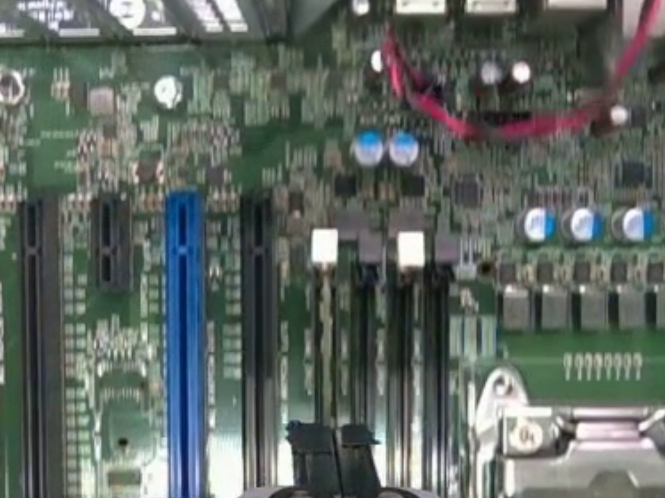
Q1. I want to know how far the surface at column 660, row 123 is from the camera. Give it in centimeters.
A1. Approx. 19.7 cm.

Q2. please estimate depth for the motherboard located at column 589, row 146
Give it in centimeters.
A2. Approx. 19.7 cm.

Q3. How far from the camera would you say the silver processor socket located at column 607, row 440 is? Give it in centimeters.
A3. Approx. 19.5 cm.

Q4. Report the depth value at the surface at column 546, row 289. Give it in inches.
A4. Approx. 7.7 in.

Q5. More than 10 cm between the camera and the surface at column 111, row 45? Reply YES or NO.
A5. YES.

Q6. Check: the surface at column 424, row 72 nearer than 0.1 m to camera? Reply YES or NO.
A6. NO.

